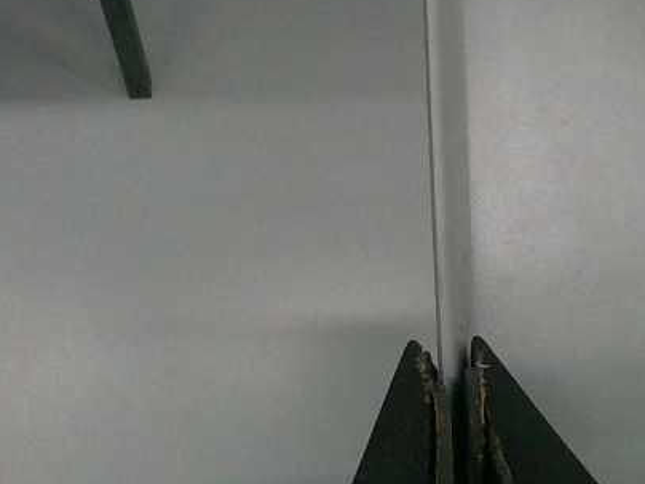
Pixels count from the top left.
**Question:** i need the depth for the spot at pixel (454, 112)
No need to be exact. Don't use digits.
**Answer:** Thirteen centimetres

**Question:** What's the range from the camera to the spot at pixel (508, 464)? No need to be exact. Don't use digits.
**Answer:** Seven centimetres

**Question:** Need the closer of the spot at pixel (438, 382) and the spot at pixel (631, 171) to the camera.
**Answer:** The spot at pixel (438, 382)

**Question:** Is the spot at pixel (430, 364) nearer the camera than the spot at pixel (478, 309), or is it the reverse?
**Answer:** The spot at pixel (430, 364)

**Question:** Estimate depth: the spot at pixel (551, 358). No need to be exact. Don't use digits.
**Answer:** Eleven centimetres

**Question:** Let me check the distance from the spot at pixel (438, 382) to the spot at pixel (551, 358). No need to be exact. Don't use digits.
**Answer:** Three centimetres

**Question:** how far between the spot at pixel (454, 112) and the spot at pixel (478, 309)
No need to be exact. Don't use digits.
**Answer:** Four centimetres

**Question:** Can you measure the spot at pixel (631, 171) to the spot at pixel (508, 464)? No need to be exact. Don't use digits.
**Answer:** Six centimetres

